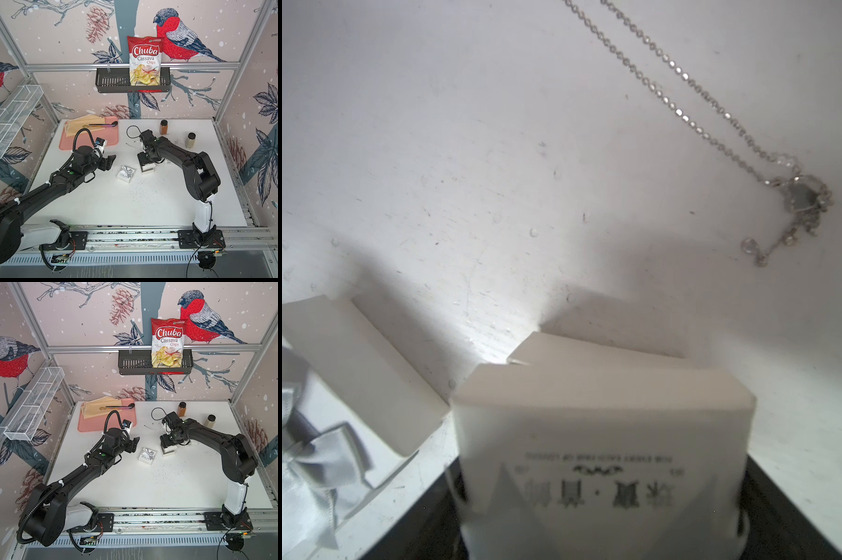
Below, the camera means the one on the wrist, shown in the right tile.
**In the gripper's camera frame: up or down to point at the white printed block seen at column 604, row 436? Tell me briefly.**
Up, in the image.

